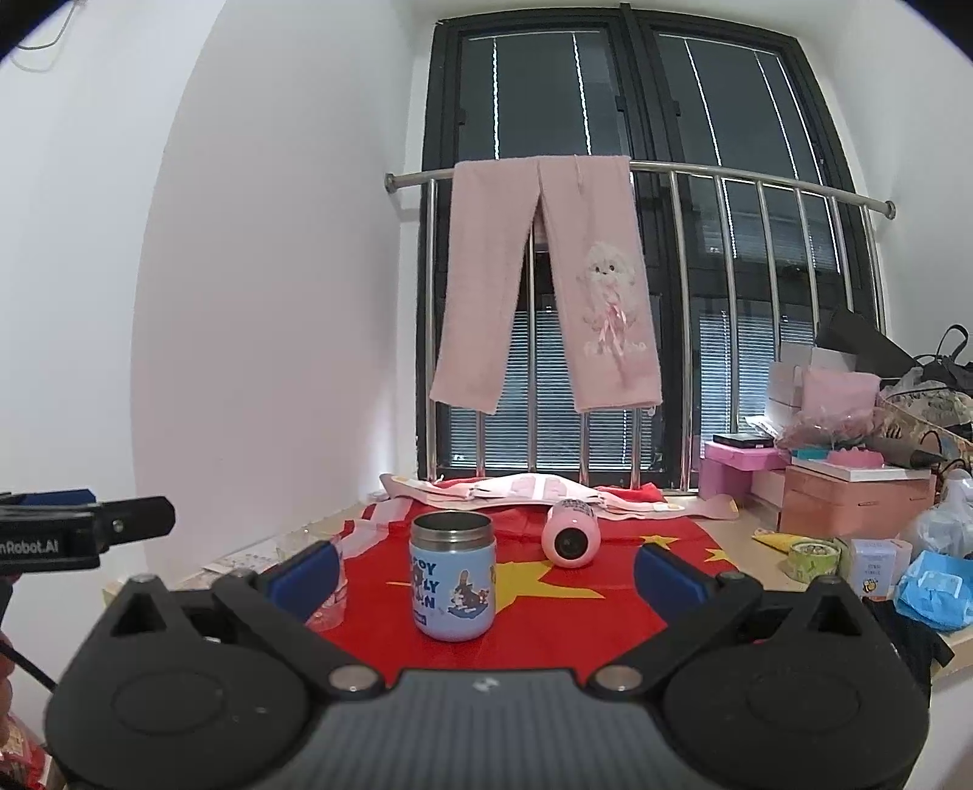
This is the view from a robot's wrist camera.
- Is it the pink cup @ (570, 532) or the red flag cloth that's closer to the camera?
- The red flag cloth.
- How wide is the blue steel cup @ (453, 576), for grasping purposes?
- 0.078 metres.
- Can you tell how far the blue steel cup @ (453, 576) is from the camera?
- 0.386 metres.
